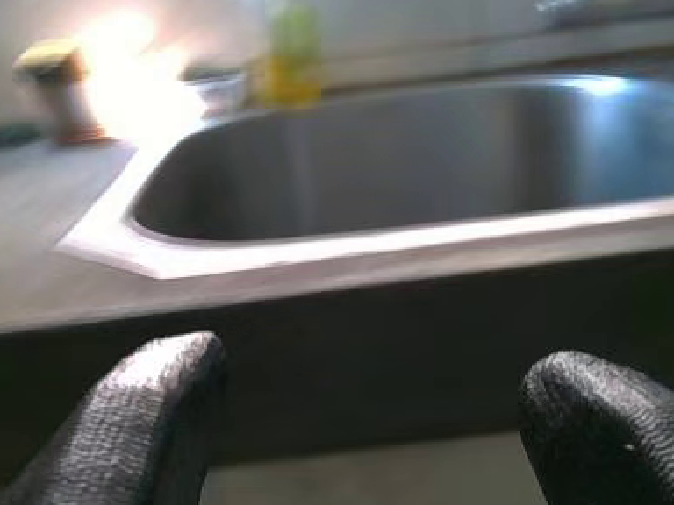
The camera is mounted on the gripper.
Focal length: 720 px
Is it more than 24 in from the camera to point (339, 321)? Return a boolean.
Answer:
false
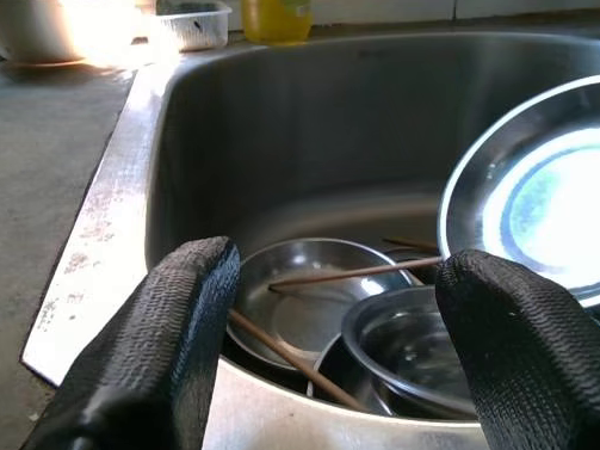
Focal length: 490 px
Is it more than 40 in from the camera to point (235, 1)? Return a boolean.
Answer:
false
